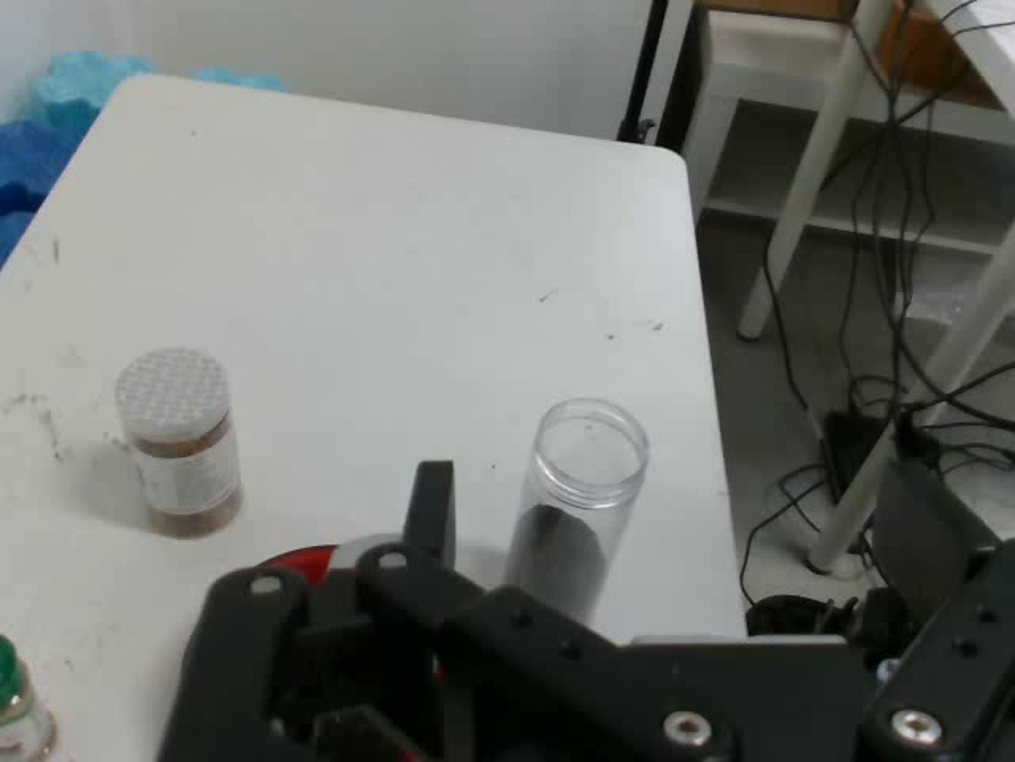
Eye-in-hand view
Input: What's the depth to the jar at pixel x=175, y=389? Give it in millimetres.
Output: It's roughly 582 mm from the lens.
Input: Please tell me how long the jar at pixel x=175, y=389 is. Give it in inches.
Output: About 5.1 in.
